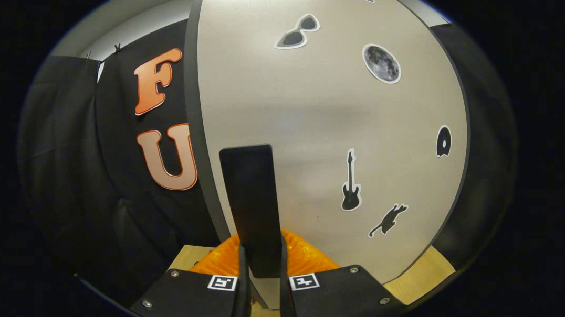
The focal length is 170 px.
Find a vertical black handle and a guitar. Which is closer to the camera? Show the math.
Vertical black handle: at (253, 198), depth ≈ 9.7 cm
Guitar: at (351, 183), depth ≈ 13.2 cm
Compare the depths: 9.7 < 13.2
Closer: vertical black handle
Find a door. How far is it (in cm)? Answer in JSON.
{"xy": [324, 120], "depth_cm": 12.2}
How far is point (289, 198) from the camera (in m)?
0.135
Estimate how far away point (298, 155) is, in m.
0.128
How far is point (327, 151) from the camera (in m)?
0.127
